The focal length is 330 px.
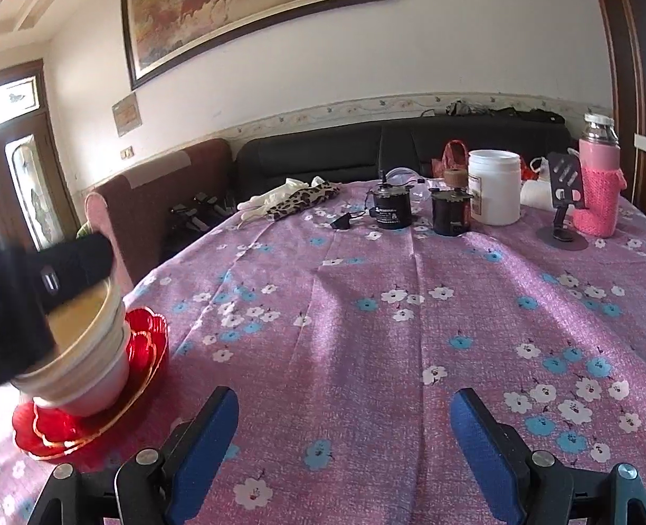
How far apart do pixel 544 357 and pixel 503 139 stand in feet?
4.590

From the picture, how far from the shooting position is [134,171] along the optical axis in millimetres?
1280

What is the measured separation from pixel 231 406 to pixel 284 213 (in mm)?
553

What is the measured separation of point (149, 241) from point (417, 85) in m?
1.545

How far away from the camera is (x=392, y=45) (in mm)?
1428

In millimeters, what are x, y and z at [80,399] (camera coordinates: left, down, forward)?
(209, 106, 200)

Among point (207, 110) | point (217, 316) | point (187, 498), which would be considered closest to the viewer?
point (187, 498)

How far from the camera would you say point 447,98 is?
4.862ft

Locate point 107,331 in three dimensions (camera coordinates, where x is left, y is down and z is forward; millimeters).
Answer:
(177, 50, 219)

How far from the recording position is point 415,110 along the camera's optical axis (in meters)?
1.565

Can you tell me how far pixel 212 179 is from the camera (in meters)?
1.756

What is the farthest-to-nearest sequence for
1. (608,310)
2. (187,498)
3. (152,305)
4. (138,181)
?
(138,181) > (152,305) > (608,310) > (187,498)

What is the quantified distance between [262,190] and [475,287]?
1.519 m

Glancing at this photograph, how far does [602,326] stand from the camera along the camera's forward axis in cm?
20.0

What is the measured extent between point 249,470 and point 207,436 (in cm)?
12.7

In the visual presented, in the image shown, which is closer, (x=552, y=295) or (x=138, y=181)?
(x=552, y=295)

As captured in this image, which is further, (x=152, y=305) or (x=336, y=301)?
(x=152, y=305)

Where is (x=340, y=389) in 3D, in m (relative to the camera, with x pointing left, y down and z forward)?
(-0.012, 0.095, 0.230)

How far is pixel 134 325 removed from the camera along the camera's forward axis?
0.308 meters

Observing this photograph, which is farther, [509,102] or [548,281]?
[509,102]

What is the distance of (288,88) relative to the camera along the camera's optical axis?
1.706 meters

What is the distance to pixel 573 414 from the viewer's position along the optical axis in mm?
157

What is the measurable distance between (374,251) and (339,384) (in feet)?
0.760
